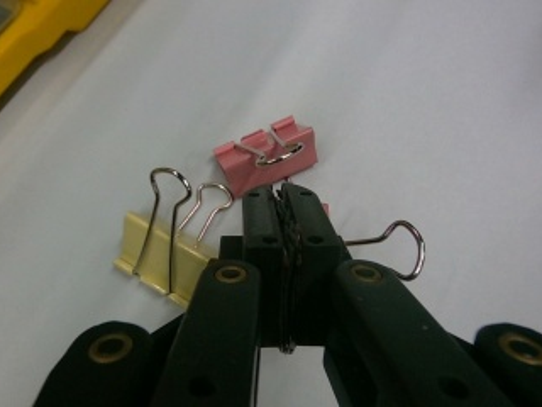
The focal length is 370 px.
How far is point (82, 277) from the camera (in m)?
0.165
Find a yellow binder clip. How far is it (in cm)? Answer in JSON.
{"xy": [166, 258], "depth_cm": 14.7}
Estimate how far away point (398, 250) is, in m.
0.155
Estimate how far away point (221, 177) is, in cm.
17.7
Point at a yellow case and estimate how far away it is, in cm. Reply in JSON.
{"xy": [48, 17], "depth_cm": 20.4}
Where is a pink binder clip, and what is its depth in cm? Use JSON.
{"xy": [273, 155], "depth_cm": 16.1}
